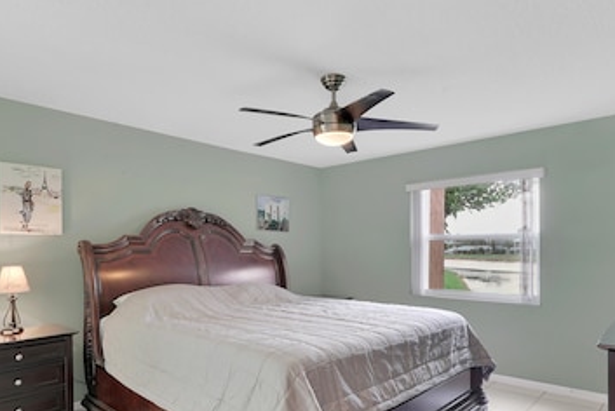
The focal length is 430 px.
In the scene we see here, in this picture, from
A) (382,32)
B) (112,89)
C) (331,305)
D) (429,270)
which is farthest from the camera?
(429,270)

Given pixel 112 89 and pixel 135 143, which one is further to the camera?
pixel 135 143

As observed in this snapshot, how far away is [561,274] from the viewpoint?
3856 millimetres

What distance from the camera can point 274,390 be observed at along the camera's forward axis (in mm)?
1876

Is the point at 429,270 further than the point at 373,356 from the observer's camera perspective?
Yes

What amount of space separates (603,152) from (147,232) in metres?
3.99

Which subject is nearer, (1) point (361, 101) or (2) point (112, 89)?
(1) point (361, 101)

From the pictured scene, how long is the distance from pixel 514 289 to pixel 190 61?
352 centimetres

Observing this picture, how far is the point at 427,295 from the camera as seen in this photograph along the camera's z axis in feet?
15.4

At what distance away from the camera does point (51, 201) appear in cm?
341

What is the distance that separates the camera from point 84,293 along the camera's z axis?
11.5 ft

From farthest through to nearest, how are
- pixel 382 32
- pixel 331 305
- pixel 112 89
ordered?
pixel 331 305, pixel 112 89, pixel 382 32

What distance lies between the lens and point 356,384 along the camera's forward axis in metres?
2.21

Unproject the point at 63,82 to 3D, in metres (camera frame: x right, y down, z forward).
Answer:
(-1.64, -0.81, 2.99)

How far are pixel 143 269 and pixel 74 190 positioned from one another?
2.78ft

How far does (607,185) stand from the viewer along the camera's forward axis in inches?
145

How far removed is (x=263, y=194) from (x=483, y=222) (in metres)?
2.42

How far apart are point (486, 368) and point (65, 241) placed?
3.50 metres

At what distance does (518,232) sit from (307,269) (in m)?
2.54

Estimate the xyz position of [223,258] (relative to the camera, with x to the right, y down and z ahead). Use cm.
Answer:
(-85, 56, 434)

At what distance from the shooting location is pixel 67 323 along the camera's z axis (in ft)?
11.2

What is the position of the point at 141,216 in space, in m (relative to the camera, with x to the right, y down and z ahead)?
(-1.52, 0.13, 3.96)

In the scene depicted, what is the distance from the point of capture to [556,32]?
2.33m
